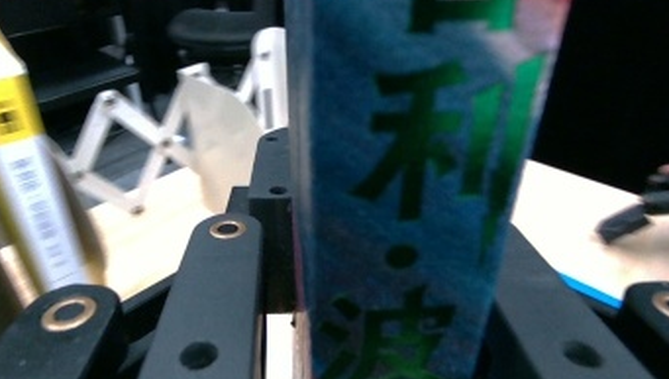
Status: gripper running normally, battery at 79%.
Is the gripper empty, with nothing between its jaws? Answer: No, there is an upright item between the jaws.
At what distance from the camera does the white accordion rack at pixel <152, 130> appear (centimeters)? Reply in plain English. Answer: The z-distance from the camera to the white accordion rack at pixel <152, 130> is 32.1 cm.
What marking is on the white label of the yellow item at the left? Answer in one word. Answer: Text
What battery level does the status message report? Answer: The battery level is 79%.
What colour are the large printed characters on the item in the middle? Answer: The large printed characters are green.
